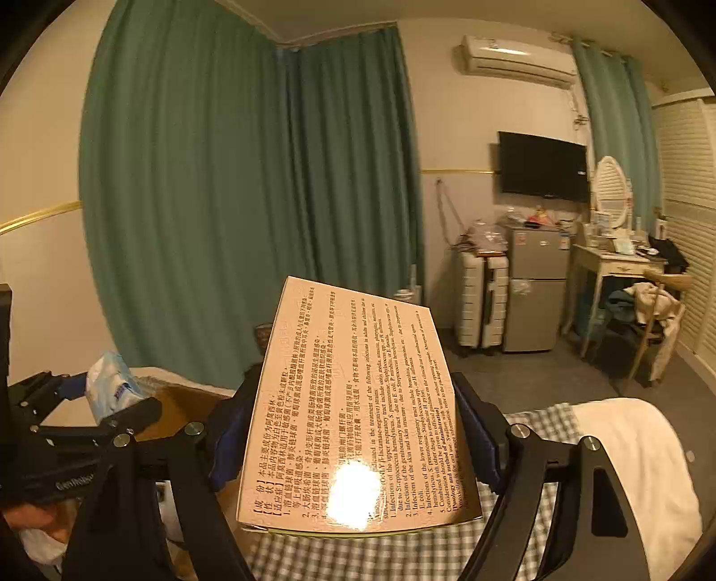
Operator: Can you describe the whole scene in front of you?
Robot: I'm holding a box covered in printed text between my gripper's jaws, above a checked cloth. Behind it is a room with long green curtains, a suitcase, a small fridge and a wall-mounted TV. On the right there is a dressing table with a mirror and a chair with clothes draped over it.
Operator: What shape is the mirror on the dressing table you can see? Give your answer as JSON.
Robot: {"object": "mirror", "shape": "oval"}
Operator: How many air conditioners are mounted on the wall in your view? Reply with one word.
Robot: One
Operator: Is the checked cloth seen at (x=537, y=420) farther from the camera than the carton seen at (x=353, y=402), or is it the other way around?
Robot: The checked cloth.
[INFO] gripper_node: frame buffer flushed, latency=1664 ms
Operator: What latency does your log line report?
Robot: The log line reports a latency of 1664 ms.
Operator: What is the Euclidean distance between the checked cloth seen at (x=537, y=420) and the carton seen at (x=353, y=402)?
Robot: 500 millimeters.
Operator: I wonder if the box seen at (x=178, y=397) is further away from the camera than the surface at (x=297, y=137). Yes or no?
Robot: No.
